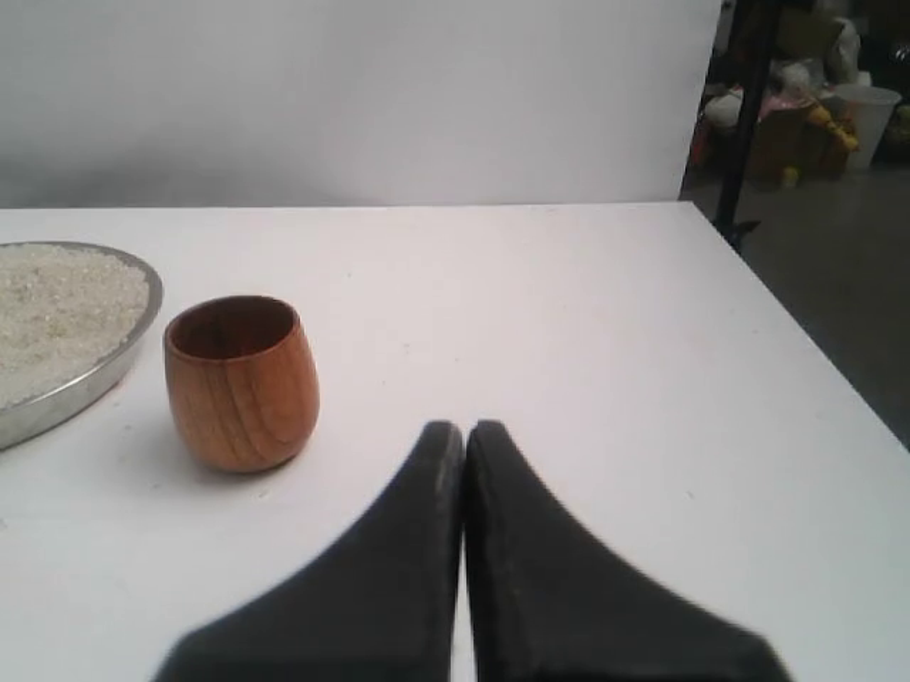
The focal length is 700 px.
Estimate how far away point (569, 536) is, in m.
0.082
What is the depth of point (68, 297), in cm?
48.7
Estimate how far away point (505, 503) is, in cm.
9.2
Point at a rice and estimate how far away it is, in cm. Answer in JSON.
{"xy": [71, 301], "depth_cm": 48.3}
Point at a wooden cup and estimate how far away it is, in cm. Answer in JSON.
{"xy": [238, 361], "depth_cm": 33.3}
